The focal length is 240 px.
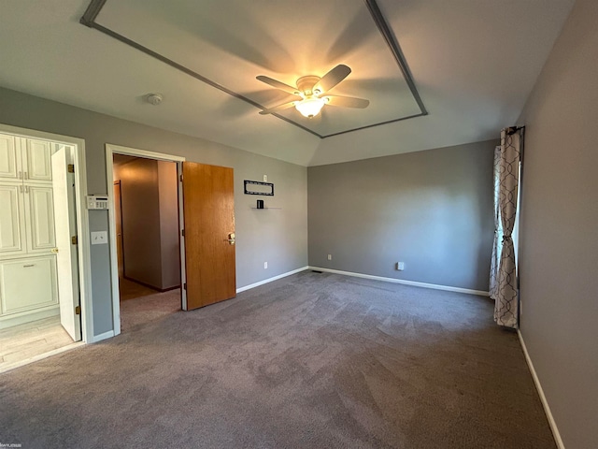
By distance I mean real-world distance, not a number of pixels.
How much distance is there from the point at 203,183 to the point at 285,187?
196cm

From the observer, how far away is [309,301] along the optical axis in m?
3.74

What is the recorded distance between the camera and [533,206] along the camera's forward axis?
225 cm

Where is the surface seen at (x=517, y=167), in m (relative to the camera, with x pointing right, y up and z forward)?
(2.36, 0.61, 2.63)

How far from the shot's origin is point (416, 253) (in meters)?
4.44

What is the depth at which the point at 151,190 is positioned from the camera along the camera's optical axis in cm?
439

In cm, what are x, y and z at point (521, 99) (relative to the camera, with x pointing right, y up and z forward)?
(236, 132, 257)

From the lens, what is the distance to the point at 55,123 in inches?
92.0

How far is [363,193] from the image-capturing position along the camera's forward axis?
497 centimetres

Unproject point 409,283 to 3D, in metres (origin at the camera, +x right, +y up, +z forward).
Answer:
(2.07, -1.11, 4.54)

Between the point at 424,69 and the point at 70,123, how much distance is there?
138 inches

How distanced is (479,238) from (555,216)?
8.15 ft

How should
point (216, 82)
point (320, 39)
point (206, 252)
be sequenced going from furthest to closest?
point (206, 252) → point (216, 82) → point (320, 39)

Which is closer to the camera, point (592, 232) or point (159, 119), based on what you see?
point (592, 232)

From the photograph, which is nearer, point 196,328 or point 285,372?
point 285,372

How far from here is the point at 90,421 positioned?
1611mm

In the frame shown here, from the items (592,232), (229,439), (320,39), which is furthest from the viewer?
(320,39)

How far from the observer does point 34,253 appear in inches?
120

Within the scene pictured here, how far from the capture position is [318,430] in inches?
60.5

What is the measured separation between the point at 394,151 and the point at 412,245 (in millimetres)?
1763

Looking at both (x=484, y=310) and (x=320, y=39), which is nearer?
(x=320, y=39)

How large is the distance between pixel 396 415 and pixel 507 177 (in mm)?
2673

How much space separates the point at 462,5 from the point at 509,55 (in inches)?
29.9
